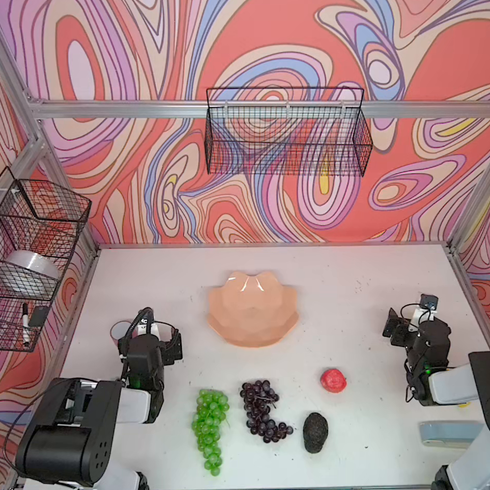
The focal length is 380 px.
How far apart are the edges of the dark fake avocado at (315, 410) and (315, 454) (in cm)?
8.8
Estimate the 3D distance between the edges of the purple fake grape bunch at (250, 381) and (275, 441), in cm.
13.8
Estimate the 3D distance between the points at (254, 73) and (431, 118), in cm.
47.3
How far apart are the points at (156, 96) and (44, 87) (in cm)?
25.4
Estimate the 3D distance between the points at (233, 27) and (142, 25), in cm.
19.4
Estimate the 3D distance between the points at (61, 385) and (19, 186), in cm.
55.0
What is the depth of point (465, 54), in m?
0.862
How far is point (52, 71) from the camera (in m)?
0.865
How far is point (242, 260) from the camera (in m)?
1.270
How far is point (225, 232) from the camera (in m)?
1.239
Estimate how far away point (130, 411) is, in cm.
62.3
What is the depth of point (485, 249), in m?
1.134
